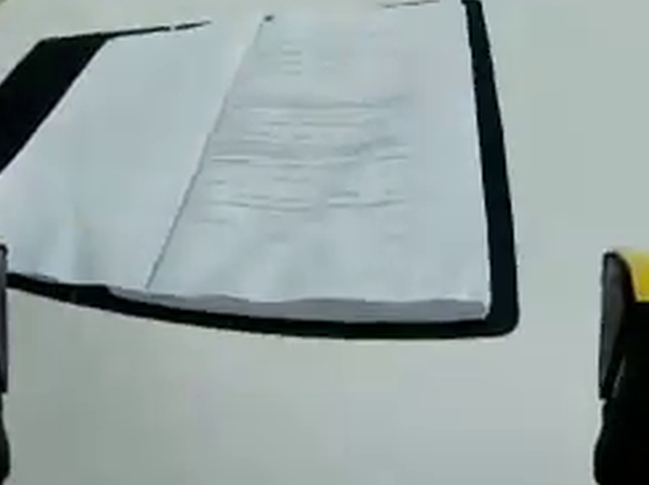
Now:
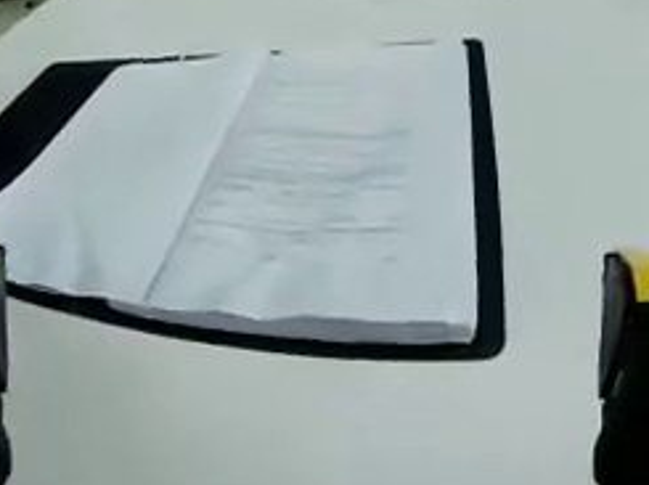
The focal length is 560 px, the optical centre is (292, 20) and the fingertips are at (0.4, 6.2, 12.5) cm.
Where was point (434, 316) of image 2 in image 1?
[445, 293]
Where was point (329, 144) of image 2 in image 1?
[330, 114]
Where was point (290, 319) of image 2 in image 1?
[298, 301]
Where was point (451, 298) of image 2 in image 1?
[462, 273]
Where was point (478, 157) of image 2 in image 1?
[483, 122]
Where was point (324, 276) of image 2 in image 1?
[330, 255]
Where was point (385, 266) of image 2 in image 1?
[393, 242]
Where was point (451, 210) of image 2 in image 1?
[458, 180]
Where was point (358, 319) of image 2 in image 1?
[368, 299]
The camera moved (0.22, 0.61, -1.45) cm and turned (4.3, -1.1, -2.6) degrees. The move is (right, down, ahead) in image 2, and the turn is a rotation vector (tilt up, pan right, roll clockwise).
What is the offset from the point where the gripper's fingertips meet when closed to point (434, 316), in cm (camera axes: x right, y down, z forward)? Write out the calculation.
Match in image 1: (445, 293)
Lens distortion: too large to triangulate
Depth by eye: about 24.4 cm
Right of the camera: about 7.0 cm
Down from the camera: about 14.7 cm
Offset = (right, down, depth) - fingertips = (7.0, 14.7, 24.4) - (0.4, 6.2, 12.5) = (6.6, 8.5, 11.9) cm
Between the fingers? no
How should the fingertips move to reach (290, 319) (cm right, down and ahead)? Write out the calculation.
Match in image 1: (298, 301)
Lens distortion: too large to triangulate
Depth by eye: about 26.2 cm
Right of the camera: about -0.1 cm
Down from the camera: about 15.6 cm
Offset = (right, down, depth) - fingertips = (-0.1, 15.6, 26.2) - (0.4, 6.2, 12.5) = (-0.5, 9.4, 13.7) cm
Between the fingers? no
